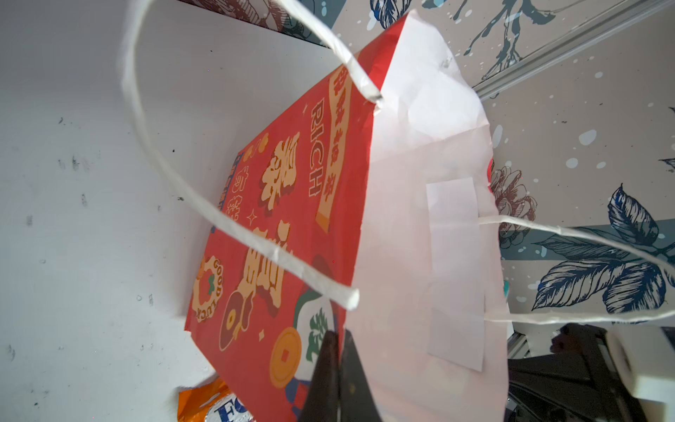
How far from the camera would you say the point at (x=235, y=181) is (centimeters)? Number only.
25.5

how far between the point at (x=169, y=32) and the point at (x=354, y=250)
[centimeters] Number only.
39.4

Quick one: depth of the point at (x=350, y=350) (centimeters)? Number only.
8.1

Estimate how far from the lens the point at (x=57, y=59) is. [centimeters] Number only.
25.0

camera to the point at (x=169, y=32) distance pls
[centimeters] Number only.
31.3

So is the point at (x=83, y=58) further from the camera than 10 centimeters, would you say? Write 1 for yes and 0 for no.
1

